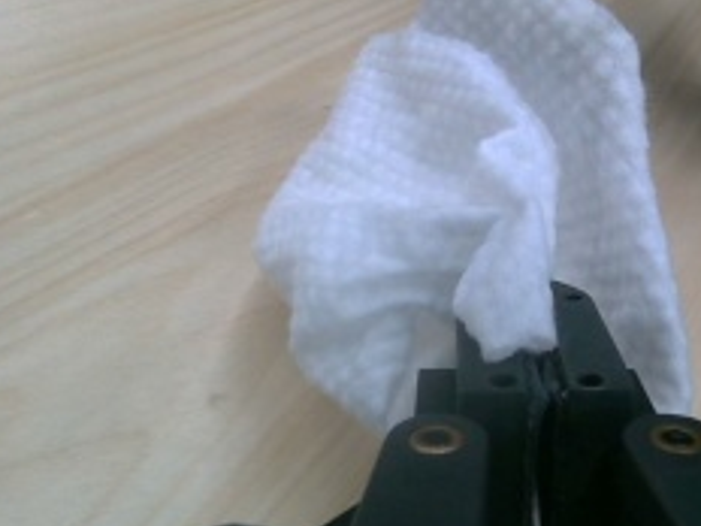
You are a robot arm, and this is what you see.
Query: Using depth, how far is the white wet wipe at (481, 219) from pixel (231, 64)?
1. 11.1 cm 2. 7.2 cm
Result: 1
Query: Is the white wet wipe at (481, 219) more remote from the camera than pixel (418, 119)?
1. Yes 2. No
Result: 2
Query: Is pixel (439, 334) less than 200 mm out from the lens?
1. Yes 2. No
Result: 1
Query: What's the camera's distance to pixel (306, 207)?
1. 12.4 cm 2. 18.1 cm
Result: 1
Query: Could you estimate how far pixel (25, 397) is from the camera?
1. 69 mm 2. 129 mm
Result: 2
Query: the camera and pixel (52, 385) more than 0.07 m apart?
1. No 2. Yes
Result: 2
